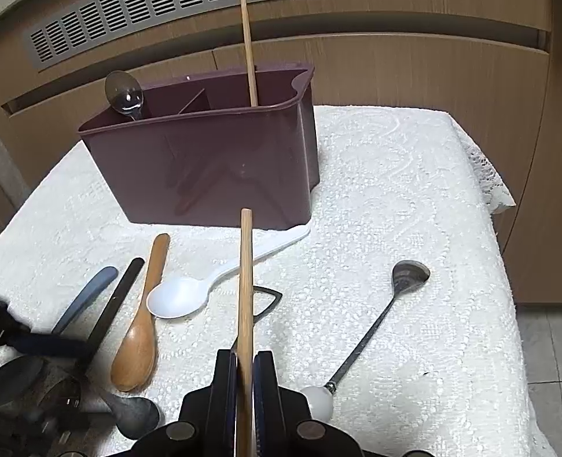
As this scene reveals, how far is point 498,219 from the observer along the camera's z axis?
0.510 metres

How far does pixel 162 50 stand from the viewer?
16.94 inches

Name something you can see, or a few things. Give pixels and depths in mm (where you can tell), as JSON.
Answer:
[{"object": "wooden chopstick", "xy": [248, 48], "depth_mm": 266}, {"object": "maroon utensil caddy", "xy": [210, 164], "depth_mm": 250}, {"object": "white plastic spoon", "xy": [188, 293], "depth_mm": 247}, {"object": "white cloth table", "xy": [419, 198], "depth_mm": 286}, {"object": "white-knobbed metal spoon", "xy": [367, 332], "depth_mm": 201}, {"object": "clear spoon", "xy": [124, 94]}]

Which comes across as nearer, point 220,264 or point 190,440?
point 190,440

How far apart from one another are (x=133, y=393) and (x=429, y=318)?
0.628 ft

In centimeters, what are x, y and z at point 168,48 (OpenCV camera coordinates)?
(-14.6, -25.1, 42.8)

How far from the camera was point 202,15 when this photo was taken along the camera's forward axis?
38.4 centimetres

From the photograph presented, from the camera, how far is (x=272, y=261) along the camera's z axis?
258mm

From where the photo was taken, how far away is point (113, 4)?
374 millimetres

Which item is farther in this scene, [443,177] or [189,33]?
[189,33]

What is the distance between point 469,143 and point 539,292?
0.440m

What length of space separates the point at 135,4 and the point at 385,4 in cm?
31.0

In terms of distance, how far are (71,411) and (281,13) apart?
437 millimetres

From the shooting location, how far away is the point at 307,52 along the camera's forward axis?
404 mm

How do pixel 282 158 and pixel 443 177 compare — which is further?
pixel 443 177

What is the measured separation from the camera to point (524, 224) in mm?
504

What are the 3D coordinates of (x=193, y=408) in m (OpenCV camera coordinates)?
(-0.023, 0.048, 0.085)

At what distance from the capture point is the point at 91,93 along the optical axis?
0.479 m
